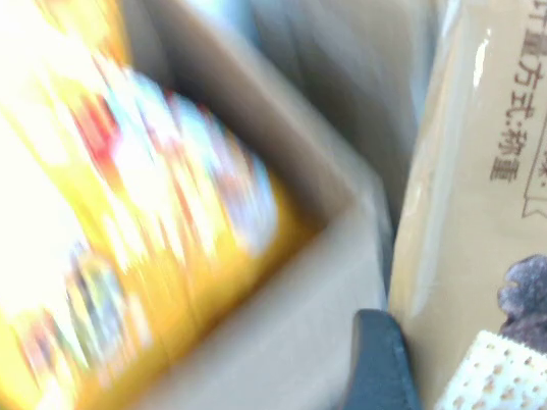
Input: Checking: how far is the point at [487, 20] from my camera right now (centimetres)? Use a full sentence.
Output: Relative to the camera, the point at [487, 20] sits at a depth of 7.9 cm.
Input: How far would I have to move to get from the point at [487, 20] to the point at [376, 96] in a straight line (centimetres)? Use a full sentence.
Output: In the real scene, the point at [487, 20] and the point at [376, 96] are separated by 24.1 cm, point to point.
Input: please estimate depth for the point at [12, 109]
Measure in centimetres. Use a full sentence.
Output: The estimated depth of the point at [12, 109] from the camera is 23.9 cm.
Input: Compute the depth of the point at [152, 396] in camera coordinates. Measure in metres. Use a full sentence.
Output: From the viewpoint of this photo, the point at [152, 396] is 0.235 m away.
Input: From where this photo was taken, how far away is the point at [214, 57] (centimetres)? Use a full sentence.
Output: The range from the camera to the point at [214, 57] is 31.7 cm.
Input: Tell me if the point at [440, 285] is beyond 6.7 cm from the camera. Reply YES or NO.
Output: YES
